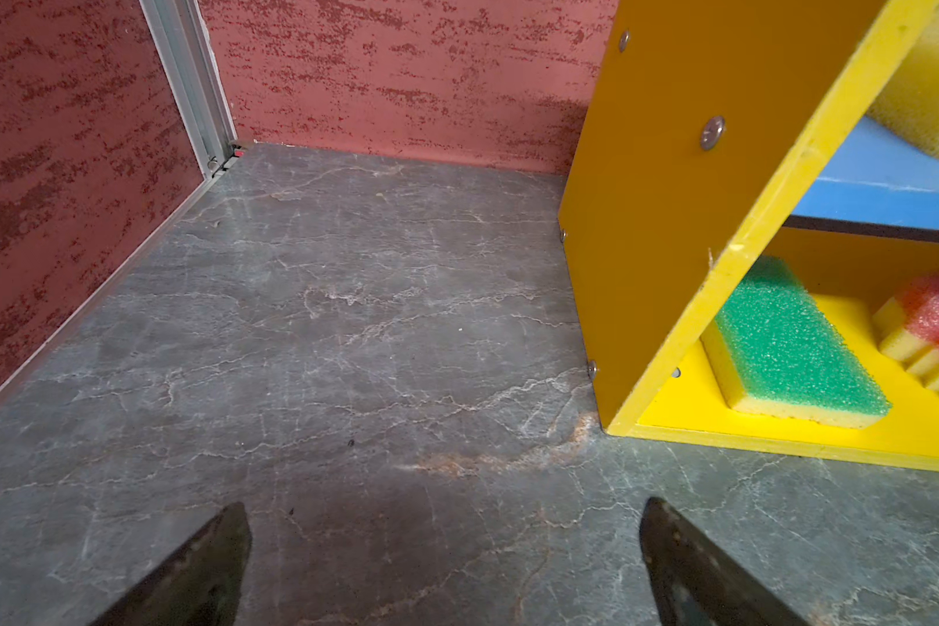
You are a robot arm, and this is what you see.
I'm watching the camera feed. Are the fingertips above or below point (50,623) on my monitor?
The fingertips appear above point (50,623) in the image.
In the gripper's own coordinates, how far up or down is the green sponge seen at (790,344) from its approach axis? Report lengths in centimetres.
You'd move 3.3 centimetres down.
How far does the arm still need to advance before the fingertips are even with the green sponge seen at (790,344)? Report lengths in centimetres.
12.2 centimetres more.
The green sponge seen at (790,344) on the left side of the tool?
No.
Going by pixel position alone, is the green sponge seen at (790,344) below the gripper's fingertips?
No.
